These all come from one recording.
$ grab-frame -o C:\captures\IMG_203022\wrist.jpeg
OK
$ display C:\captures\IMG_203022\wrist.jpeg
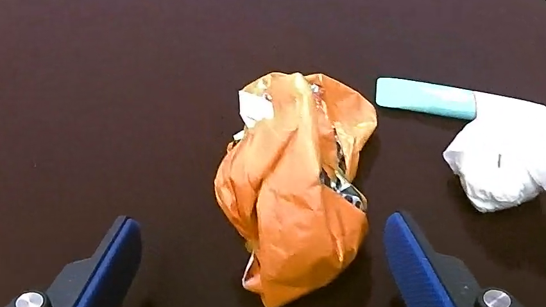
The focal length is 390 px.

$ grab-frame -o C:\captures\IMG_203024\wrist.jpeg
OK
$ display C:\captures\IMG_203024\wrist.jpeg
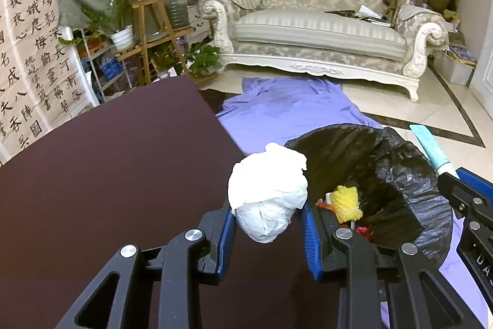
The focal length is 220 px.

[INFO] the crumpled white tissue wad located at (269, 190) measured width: 0.036 m.
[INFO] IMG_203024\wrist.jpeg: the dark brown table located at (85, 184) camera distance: 0.183 m.
